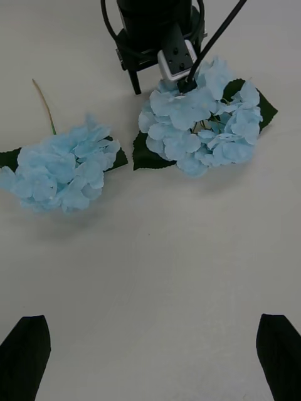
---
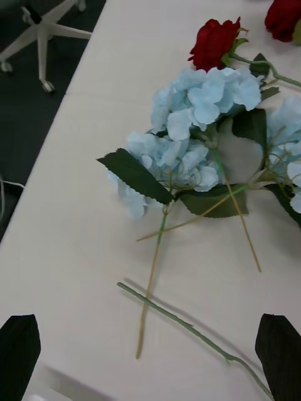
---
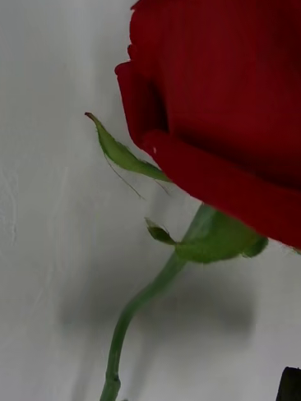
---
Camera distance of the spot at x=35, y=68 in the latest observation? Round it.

4 in

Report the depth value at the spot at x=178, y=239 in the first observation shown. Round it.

13 in

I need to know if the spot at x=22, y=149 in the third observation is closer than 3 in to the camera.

Nope

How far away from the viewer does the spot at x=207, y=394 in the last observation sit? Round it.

5 in

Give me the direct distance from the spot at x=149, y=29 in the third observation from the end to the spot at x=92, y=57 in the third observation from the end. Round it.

8 in

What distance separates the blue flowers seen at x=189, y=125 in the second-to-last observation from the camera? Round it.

12 in

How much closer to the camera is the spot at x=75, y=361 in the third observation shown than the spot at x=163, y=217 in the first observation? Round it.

9 in

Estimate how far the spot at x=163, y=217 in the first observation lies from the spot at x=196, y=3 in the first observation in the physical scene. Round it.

17 in

